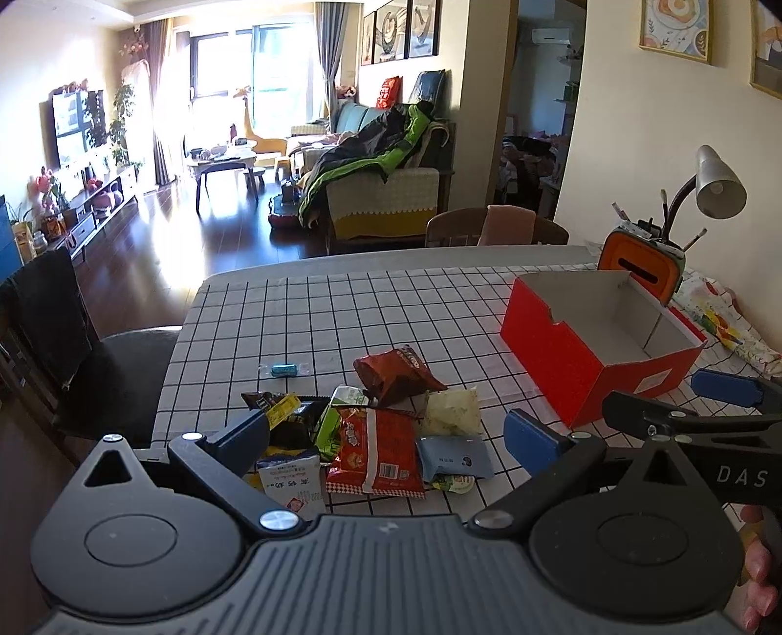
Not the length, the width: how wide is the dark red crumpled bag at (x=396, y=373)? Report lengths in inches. 3.0 inches.
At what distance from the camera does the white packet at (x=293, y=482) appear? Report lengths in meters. 0.316 meters.
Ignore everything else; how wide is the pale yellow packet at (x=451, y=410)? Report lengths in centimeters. 6.2 centimeters.
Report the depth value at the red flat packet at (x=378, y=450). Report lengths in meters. 0.343 meters.
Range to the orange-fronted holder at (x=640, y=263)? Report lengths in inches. 24.5 inches.
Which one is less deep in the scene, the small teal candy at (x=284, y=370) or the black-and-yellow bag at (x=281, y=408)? The black-and-yellow bag.
